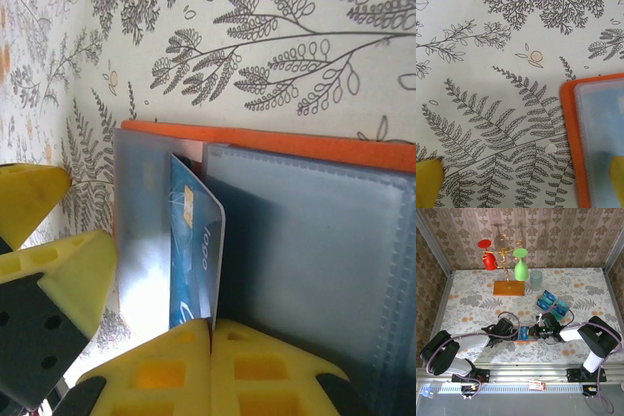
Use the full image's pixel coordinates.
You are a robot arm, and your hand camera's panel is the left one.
Along the camera's viewing axis, the blue credit card @ (195, 247) is 10.4 cm out.
From the lens, point (76, 87) is about 19.9 cm away.
Of point (59, 197) and point (380, 399), the one farther from the camera is point (59, 197).
